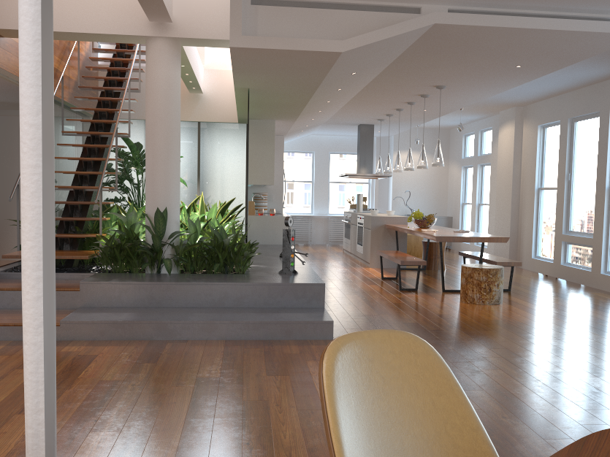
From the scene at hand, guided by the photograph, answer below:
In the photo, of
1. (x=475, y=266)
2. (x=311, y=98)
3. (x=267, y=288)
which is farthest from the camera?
(x=311, y=98)

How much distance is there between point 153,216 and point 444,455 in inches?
188

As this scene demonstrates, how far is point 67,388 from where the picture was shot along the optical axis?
12.3 ft

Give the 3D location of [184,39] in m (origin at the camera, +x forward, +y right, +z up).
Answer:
(6.17, -1.13, 1.78)

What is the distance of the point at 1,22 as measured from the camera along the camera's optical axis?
19.5 ft

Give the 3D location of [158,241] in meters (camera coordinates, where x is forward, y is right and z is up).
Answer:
(6.00, -1.35, -0.12)

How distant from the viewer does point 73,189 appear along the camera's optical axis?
23.6 ft

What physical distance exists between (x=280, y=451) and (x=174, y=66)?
4283 mm

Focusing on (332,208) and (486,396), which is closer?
(486,396)

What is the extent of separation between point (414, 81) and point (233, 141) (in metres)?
3.71

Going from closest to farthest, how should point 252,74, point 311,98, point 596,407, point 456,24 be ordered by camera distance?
1. point 596,407
2. point 456,24
3. point 252,74
4. point 311,98

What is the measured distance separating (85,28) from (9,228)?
215 inches

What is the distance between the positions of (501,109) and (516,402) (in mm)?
8588

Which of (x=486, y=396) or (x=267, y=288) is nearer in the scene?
(x=486, y=396)

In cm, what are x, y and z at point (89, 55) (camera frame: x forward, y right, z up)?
(960, -315, 253)

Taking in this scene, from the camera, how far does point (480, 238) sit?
7485 mm

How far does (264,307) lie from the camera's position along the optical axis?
18.6 ft

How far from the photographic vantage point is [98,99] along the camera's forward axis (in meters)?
8.50

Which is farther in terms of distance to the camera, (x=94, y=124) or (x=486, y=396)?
(x=94, y=124)

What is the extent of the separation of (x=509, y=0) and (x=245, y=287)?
318 centimetres

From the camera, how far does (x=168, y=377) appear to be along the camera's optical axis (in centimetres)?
401

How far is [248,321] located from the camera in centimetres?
506

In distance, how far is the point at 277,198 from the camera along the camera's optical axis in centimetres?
1245
